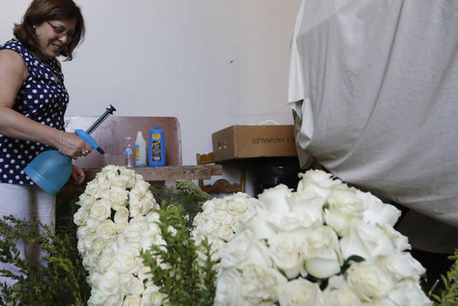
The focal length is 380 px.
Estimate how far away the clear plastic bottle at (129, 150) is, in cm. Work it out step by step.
Edge pixels: (128, 136), (130, 168)
Actual size ≈ 18.1 cm
Size in pixels = √((130 - 128)² + (168 - 136)²) = 32 px
Distance from the camera = focal length × actual size / size in pixels = 380 × 18.1 / 32 = 214.9 cm
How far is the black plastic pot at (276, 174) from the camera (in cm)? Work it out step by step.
Edge pixels: (251, 171), (300, 171)
Actual size ≈ 31.4 cm
Size in pixels = 300 - 251 = 49 px
Distance from the camera = focal length × actual size / size in pixels = 380 × 31.4 / 49 = 243.5 cm
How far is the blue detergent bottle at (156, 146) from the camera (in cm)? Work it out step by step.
Edge pixels: (157, 125), (156, 167)
Actual size ≈ 24.3 cm
Size in pixels = √((157 - 156)² + (167 - 125)²) = 42 px
Distance from the camera = focal length × actual size / size in pixels = 380 × 24.3 / 42 = 219.9 cm
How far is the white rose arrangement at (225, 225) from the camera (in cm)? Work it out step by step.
Edge pixels: (255, 198), (212, 259)
Actual size ≈ 12.7 cm
Size in pixels = √((255 - 212)² + (259 - 198)²) = 75 px
Distance from the camera = focal length × actual size / size in pixels = 380 × 12.7 / 75 = 64.3 cm
